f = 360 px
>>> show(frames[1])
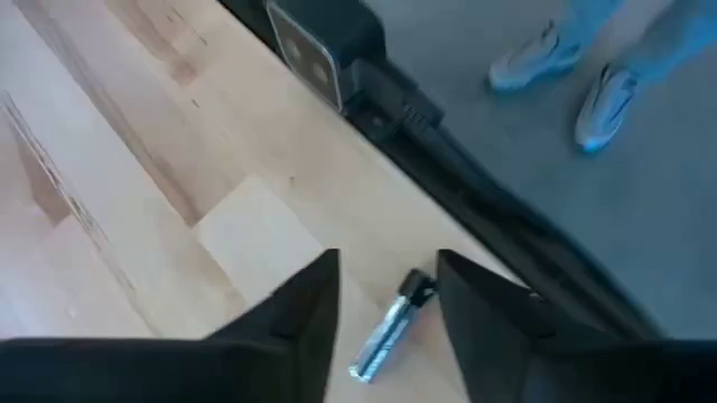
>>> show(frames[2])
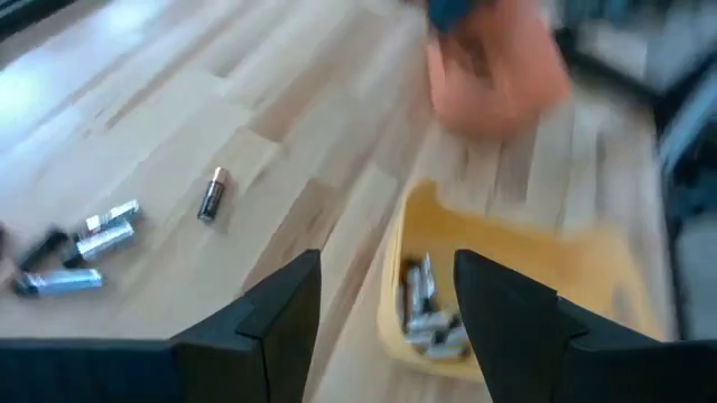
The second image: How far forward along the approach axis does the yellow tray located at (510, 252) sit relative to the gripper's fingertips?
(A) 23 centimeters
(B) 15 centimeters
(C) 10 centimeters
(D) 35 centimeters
(A)
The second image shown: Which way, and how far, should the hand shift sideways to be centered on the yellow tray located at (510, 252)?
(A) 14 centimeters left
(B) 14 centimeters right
(B)
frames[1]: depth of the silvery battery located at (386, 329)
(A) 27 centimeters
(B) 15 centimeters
(B)
